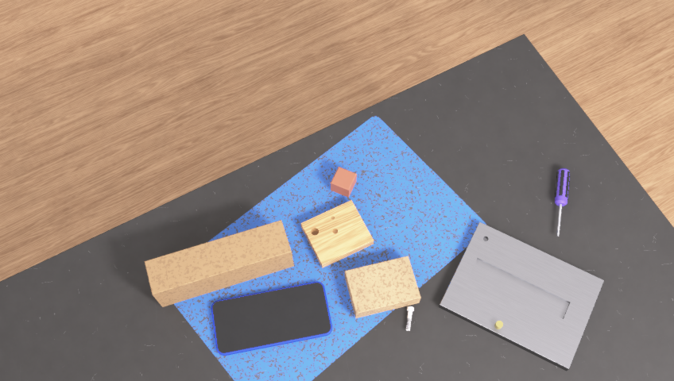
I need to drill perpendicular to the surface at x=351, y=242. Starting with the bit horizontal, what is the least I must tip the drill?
90°
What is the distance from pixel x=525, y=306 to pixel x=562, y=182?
199 mm
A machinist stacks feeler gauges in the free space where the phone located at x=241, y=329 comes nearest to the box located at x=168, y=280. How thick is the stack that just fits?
16 mm
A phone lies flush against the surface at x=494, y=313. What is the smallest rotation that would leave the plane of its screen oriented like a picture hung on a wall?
90°
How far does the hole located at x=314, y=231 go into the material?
12 mm
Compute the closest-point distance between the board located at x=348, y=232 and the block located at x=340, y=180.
11 mm
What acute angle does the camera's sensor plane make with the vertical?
66°
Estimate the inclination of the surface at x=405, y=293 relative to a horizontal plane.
0°
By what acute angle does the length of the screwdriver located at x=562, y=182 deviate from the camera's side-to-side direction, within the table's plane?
78°
